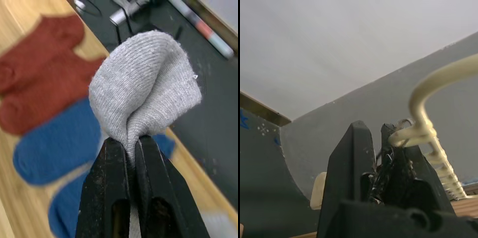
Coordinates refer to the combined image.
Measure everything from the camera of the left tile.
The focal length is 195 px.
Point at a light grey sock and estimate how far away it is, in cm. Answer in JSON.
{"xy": [147, 87], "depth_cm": 8.5}
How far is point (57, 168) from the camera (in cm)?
26.2
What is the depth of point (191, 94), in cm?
9.8
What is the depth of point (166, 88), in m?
0.093
